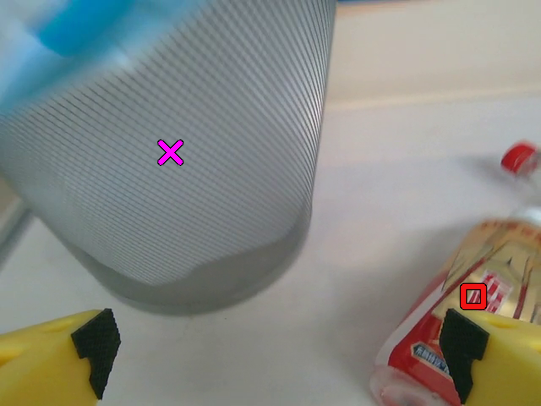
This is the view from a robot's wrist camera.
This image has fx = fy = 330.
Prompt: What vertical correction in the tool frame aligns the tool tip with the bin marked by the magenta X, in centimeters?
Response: up by 2.8 centimetres

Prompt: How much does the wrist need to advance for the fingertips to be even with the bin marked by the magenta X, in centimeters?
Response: roughly 7.3 centimetres

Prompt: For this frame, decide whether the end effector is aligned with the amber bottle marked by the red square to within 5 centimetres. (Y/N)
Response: N

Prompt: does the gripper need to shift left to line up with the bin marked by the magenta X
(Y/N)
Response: Y

